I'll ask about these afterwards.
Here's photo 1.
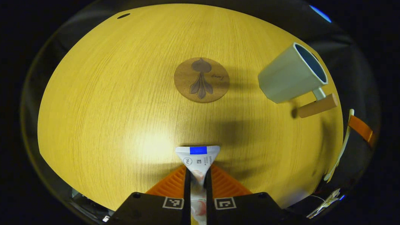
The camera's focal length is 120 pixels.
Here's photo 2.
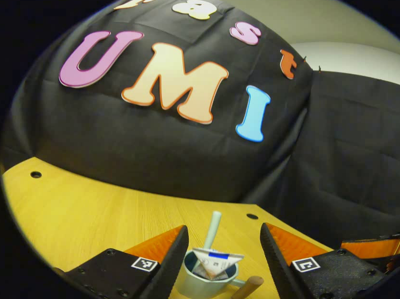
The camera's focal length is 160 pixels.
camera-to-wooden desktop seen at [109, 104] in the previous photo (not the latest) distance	14 centimetres
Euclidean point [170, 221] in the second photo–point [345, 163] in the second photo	86 centimetres
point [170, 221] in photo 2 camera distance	38 centimetres
